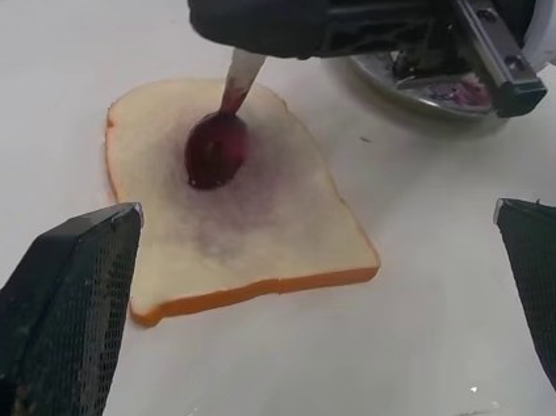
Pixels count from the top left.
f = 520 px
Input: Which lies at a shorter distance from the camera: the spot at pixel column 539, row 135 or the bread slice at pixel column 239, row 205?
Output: The bread slice at pixel column 239, row 205.
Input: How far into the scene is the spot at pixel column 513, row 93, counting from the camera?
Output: 13.8 cm.
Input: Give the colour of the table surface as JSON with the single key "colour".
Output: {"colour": "white"}
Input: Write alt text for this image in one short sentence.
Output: A robot gripper spreads dark red jam on a slice of bread with a spoon.
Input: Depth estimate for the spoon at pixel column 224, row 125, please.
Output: 22.4 cm.
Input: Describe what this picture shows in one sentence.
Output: A dark robotic gripper holds a spoon of dark red, jam-like spread over a slice of white bread, with a metal dish partly visible behind it.
